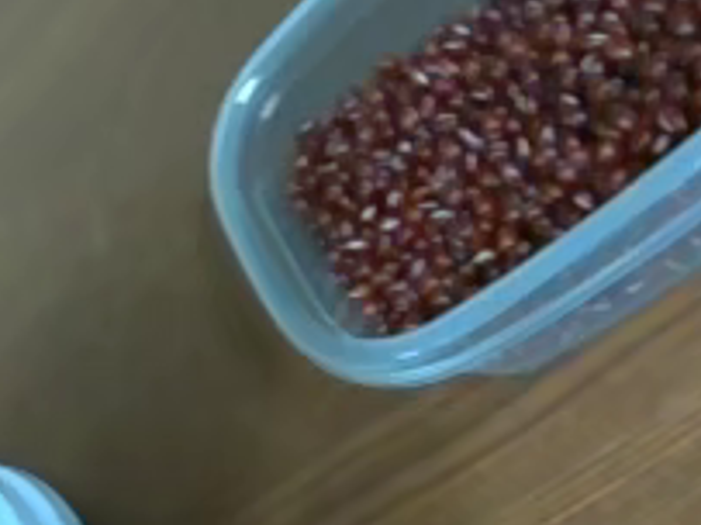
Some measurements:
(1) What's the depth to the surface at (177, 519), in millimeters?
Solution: 384
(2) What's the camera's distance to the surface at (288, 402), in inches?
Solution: 14.9
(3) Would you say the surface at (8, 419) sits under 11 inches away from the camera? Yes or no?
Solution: No.
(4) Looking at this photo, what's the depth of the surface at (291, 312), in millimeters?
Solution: 292
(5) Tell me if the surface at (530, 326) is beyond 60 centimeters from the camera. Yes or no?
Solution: No.
